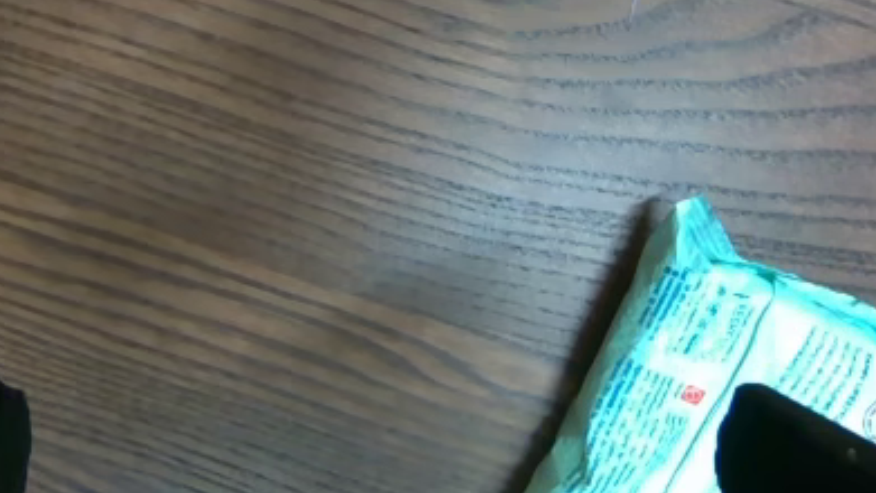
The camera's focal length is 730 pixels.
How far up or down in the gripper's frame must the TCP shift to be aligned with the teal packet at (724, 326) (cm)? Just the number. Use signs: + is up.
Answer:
-4.6
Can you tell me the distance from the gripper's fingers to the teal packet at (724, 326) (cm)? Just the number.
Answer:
12.7
